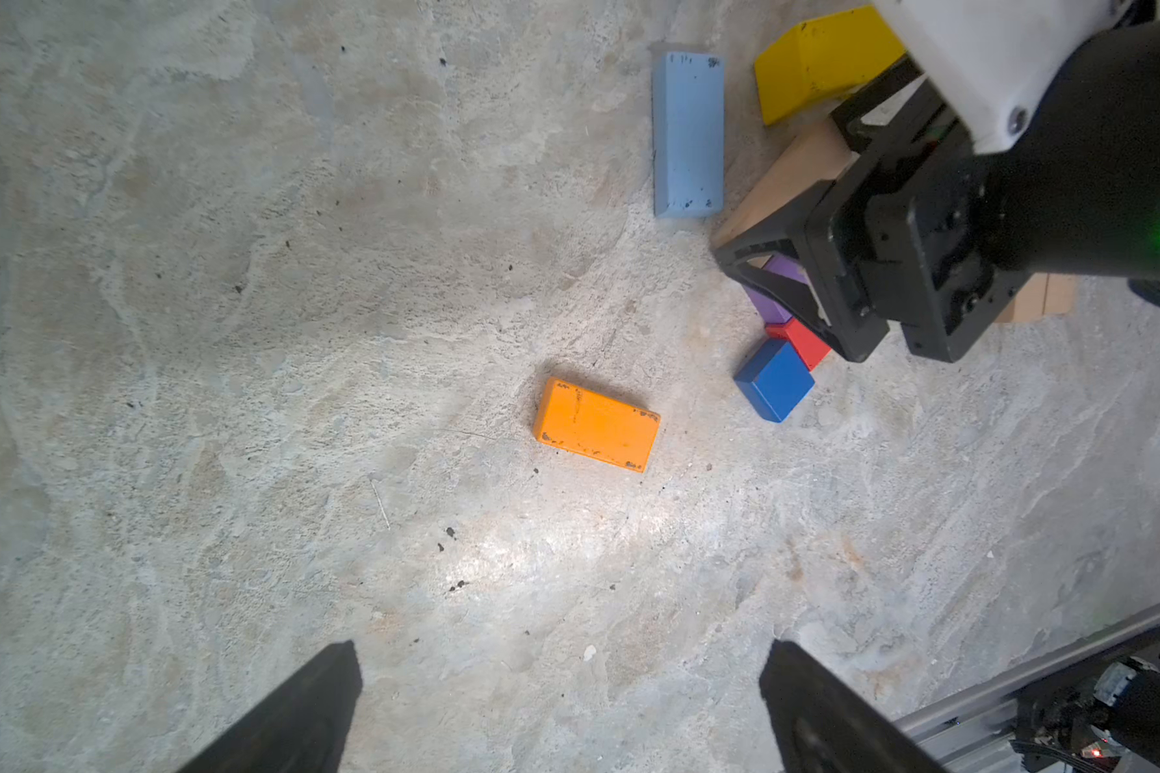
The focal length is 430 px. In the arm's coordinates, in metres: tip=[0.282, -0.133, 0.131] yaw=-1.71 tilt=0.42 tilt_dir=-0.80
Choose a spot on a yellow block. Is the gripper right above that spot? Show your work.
Yellow block: at (585, 423)
Spot straight below the gripper: (490, 489)
Offset right in the image ≈ 0.044 m
Offset up in the image ≈ 0.031 m
Image right, in the arm's axes = (cos(yaw), sin(yaw)) = (cos(-1.71), sin(-1.71)) = (-0.139, -0.990)
Image up, in the arm's axes = (-sin(yaw), cos(yaw)) = (0.990, -0.139)
Move = offset right * image right + offset up * image up = 0.044 * (-0.139, -0.990) + 0.031 * (0.990, -0.139) = (0.025, -0.048) m
Goal = tip + move = (0.282, -0.133) + (0.025, -0.048) = (0.307, -0.181) m
Length of the move = sqrt(0.025^2 + (-0.048)^2) = 0.054 m
Lined up (within 0.02 m)? 0.054 >= 0.02, so no
